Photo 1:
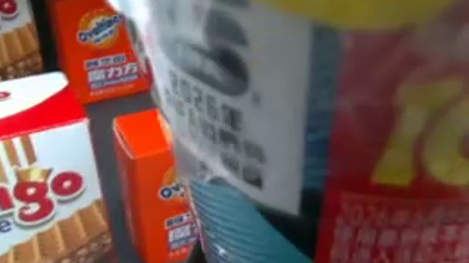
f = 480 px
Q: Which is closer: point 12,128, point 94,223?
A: Point 12,128.
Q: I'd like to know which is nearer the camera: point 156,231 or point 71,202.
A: Point 71,202.
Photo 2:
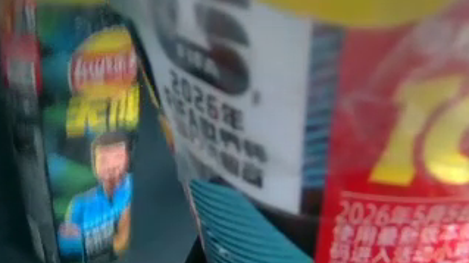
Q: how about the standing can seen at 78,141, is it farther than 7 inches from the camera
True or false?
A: True.
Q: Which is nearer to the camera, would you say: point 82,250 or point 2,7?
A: Point 2,7.
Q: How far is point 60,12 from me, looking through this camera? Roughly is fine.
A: ~10 inches.
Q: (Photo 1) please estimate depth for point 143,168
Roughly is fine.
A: ~11 inches.
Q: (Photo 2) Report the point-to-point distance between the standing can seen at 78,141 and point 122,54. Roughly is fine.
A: ~2 inches.
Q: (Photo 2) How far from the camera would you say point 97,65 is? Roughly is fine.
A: ~11 inches.
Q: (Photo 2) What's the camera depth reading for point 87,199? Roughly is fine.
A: ~12 inches.
